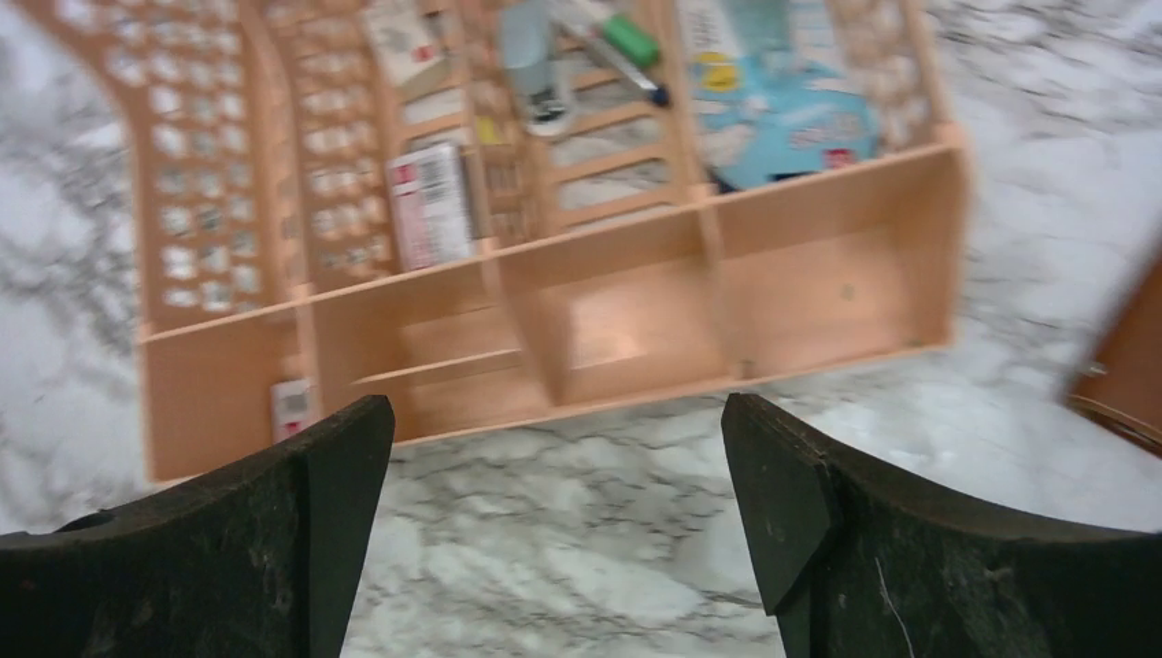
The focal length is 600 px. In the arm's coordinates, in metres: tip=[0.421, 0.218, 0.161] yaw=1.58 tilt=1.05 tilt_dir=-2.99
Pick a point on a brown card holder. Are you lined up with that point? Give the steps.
Brown card holder: at (1116, 394)
Spot straight below the gripper: (639, 416)
Gap right in the picture: about 0.191 m
Gap up in the picture: about 0.006 m
Picture right, in the arm's axes = (cos(yaw), sin(yaw)) = (cos(1.58), sin(1.58)) = (-0.009, 1.000)
Picture up, in the arm's axes = (-sin(yaw), cos(yaw)) = (-1.000, -0.009)
Move = gap right * picture right + gap up * picture up = 0.191 * (-0.009, 1.000) + 0.006 * (-1.000, -0.009) = (-0.008, 0.191) m
Target = tip + move = (0.421, 0.218) + (-0.008, 0.191) = (0.413, 0.409) m
Distance to move = sqrt((-0.008)^2 + 0.191^2) = 0.191 m
Lined up (within 0.02 m)? 0.191 >= 0.02, so no
